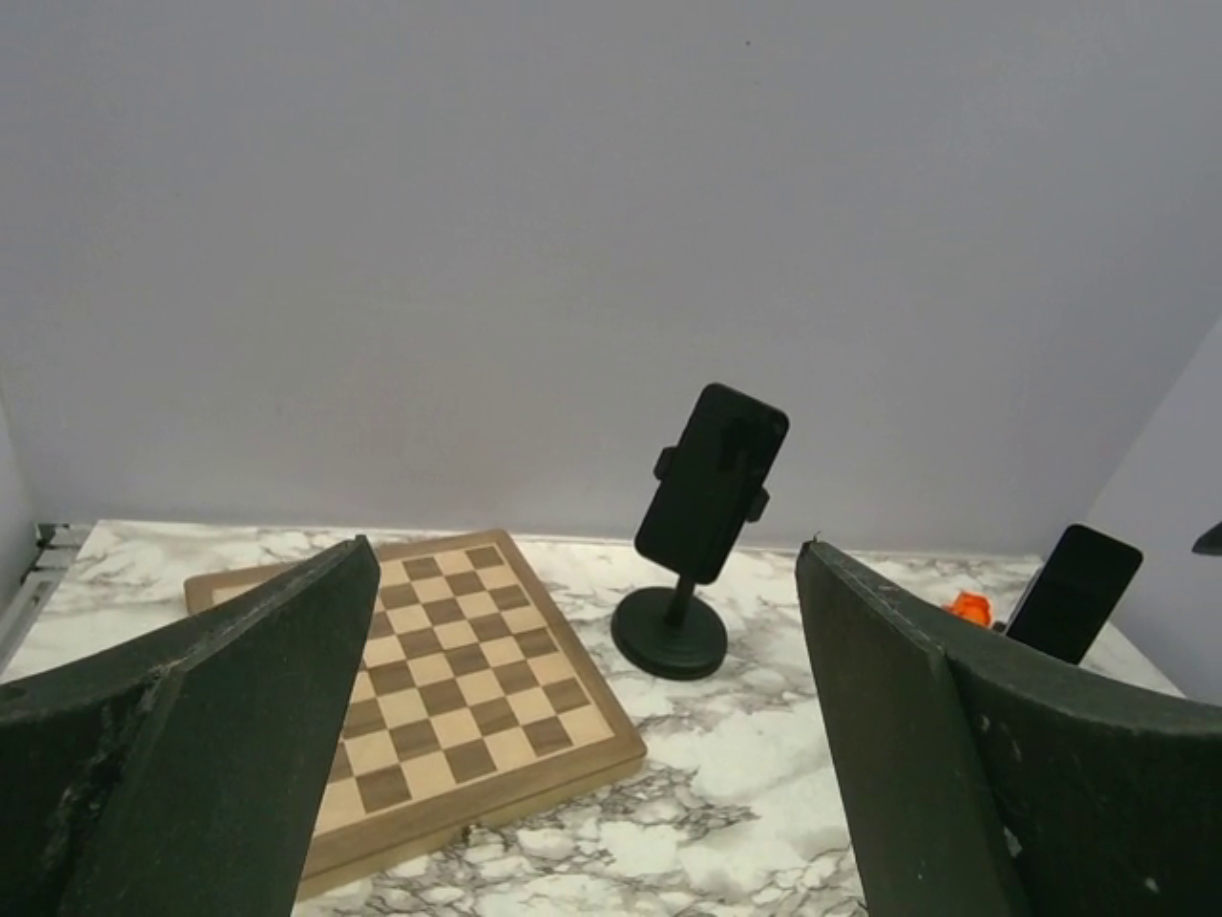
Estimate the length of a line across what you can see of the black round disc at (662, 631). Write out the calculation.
Actual size ~ 10.7 cm
Edge pixels: (613, 615), (723, 652)
Size in pixels = sqrt((723 - 613)**2 + (652 - 615)**2) = 116 px
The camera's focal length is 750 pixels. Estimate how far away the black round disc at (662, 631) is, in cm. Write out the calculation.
Depth = focal length * actual size / size in pixels = 750 * 10.7 / 116 = 69.2 cm
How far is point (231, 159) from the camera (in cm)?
55.9
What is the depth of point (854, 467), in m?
0.847
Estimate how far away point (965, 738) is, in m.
0.080
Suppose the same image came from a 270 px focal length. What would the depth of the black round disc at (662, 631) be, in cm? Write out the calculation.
Depth = focal length * actual size / size in pixels = 270 * 10.7 / 116 = 24.9 cm
